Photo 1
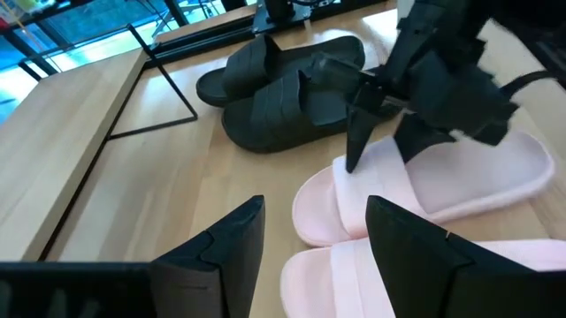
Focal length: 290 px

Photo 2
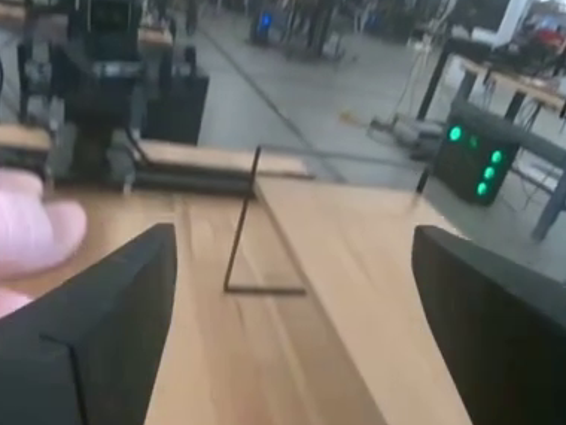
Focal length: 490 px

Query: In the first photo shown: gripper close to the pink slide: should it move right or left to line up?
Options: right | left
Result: right
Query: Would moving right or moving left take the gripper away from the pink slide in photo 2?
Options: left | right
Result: right
